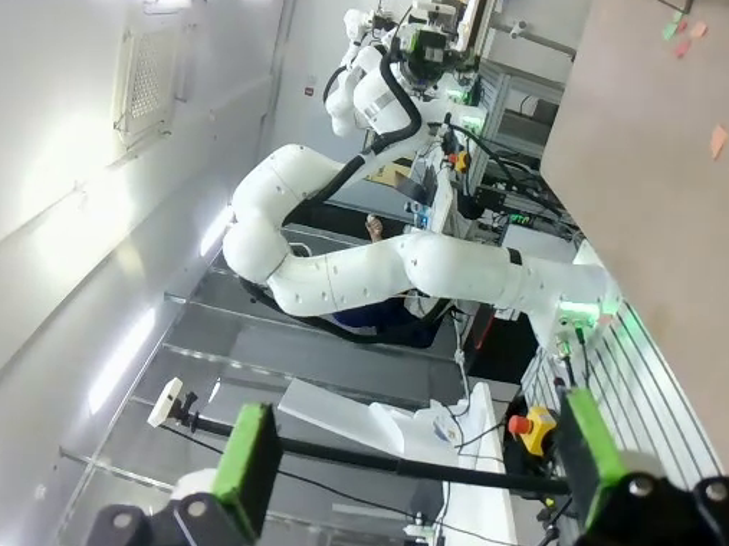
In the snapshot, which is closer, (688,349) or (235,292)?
(688,349)

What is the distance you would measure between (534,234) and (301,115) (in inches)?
158.04

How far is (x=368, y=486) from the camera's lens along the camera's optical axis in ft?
9.663

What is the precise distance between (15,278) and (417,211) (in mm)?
2033

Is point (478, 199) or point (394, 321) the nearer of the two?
point (478, 199)

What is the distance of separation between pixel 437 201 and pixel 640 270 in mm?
1982

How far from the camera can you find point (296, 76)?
5.525 m

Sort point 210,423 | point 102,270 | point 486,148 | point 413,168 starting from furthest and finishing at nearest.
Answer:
1. point 413,168
2. point 102,270
3. point 486,148
4. point 210,423

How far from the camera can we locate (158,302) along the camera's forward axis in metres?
3.679

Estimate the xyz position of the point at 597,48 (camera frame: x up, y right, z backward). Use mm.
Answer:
(406, 414, -809)

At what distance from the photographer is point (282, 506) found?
2629 mm

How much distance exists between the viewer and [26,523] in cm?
204.3

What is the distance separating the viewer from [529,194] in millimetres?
2294

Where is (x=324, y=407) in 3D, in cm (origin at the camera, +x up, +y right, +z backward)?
(-27.3, -8.3, -103.3)

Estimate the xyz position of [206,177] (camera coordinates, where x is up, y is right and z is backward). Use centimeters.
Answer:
(78.8, -132.0, -414.8)

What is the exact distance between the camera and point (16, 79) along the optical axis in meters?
1.589

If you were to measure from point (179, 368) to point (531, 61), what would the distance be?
3.163 m

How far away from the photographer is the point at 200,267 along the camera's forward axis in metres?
4.402

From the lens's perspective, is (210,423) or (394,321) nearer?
(210,423)

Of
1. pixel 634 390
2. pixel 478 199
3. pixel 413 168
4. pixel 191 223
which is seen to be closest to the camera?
pixel 634 390

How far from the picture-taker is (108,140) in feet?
8.023

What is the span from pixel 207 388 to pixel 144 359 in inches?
20.63

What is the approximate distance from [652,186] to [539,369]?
24.88 inches
